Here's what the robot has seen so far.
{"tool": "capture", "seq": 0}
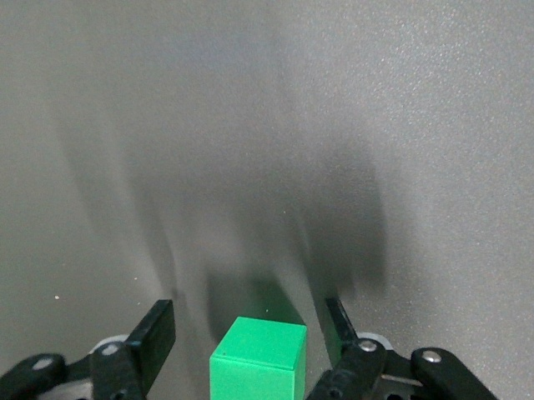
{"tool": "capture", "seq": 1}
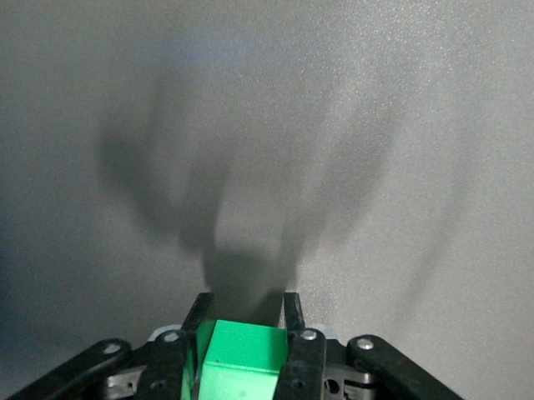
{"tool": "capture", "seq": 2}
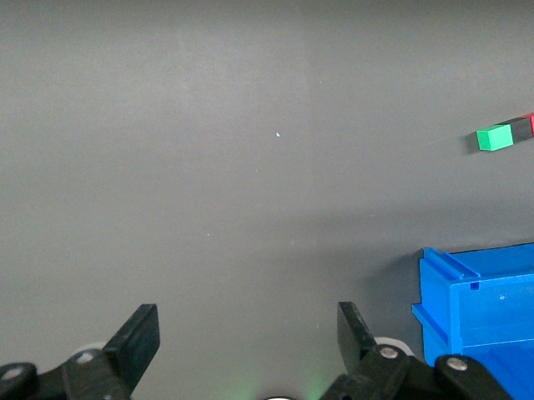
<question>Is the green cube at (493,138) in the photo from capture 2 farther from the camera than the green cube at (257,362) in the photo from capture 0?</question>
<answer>Yes.</answer>
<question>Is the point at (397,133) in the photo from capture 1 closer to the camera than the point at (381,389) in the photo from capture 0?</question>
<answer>No.</answer>
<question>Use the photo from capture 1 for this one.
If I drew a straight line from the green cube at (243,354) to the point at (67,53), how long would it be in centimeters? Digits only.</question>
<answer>15.9</answer>
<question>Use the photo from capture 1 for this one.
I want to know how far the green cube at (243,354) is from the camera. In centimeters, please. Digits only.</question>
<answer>13.1</answer>
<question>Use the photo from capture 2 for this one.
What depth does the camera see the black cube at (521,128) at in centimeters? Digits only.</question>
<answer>54.0</answer>
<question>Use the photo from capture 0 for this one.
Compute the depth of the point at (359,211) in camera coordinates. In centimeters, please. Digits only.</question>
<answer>14.0</answer>
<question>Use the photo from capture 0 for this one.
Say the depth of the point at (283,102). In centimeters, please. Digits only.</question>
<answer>14.1</answer>
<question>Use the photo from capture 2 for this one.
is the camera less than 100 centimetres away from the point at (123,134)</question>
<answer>Yes.</answer>
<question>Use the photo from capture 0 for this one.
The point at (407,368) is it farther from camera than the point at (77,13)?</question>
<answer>No.</answer>
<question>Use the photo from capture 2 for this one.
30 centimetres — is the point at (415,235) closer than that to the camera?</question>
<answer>No.</answer>
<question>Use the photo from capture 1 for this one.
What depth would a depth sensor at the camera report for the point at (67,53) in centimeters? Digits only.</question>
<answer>15.1</answer>
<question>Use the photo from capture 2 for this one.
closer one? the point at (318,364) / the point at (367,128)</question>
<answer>point at (367,128)</answer>
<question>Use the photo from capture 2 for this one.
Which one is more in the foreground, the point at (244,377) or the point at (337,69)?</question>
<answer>point at (337,69)</answer>
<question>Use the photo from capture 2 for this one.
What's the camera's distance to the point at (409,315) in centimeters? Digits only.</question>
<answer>63.5</answer>
